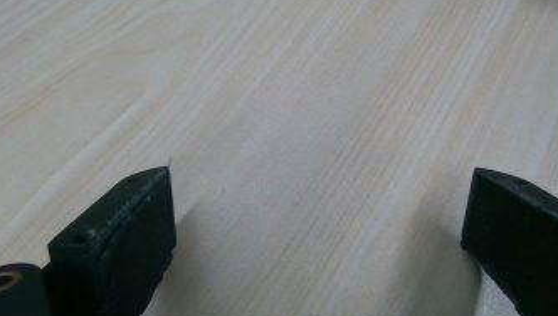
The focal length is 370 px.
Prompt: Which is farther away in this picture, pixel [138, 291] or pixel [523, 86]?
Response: Pixel [523, 86].

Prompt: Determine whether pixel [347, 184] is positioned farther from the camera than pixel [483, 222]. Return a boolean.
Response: True

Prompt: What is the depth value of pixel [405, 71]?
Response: Approximately 13.1 cm.

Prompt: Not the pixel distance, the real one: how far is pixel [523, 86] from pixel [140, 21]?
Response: Approximately 14.6 cm.

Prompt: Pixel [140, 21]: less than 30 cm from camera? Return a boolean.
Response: True

